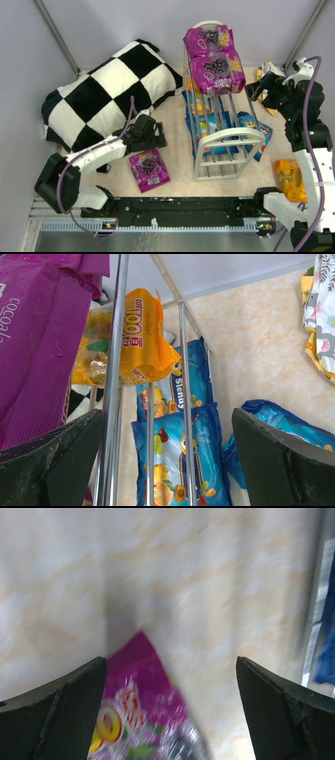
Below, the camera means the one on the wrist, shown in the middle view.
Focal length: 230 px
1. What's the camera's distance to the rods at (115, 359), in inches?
About 6.8 inches
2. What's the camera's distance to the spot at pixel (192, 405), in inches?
About 17.6 inches
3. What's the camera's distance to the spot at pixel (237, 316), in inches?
About 21.8 inches
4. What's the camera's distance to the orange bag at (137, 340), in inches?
About 11.7 inches
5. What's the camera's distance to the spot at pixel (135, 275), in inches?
About 25.0 inches
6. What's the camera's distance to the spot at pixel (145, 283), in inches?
About 25.9 inches
